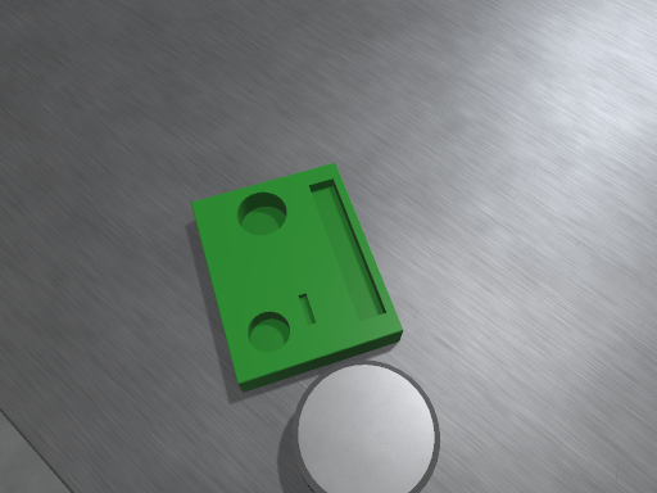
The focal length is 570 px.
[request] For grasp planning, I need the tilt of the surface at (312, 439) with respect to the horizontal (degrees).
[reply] 0 deg
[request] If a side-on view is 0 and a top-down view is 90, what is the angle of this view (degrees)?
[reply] 63 deg
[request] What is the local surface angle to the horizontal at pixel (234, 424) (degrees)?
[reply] 0 deg
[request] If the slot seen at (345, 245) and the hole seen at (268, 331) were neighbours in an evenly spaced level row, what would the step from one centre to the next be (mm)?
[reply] 78 millimeters
